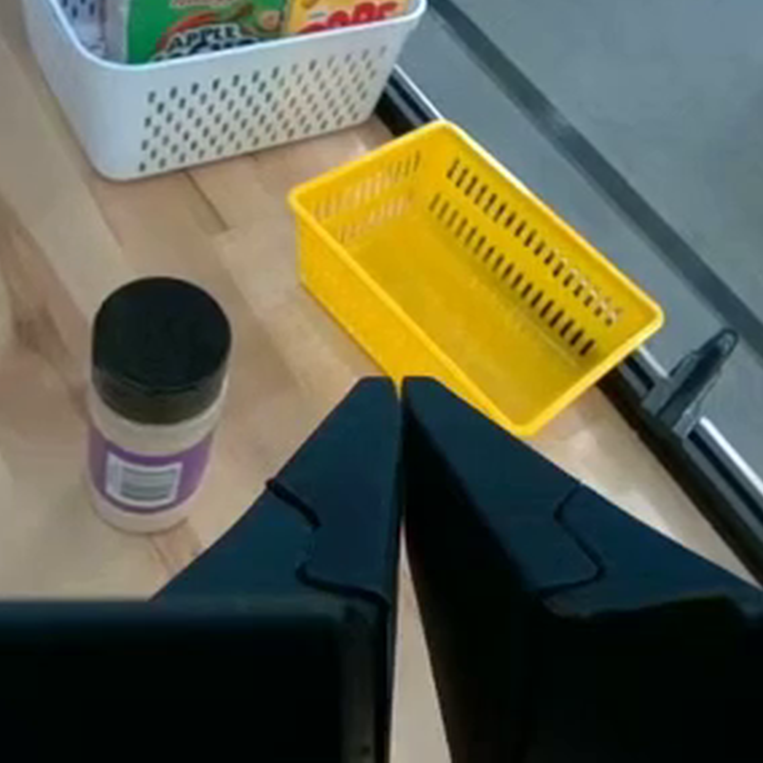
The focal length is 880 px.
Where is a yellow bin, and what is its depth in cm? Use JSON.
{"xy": [484, 304], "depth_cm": 45.5}
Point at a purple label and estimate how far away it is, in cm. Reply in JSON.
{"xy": [143, 482], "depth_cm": 31.8}
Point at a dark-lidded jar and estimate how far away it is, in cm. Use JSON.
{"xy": [162, 329], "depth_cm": 28.0}
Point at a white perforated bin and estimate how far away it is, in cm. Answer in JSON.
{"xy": [181, 114], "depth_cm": 42.5}
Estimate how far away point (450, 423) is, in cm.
9.1
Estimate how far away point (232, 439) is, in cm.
38.3
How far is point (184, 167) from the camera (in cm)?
46.5
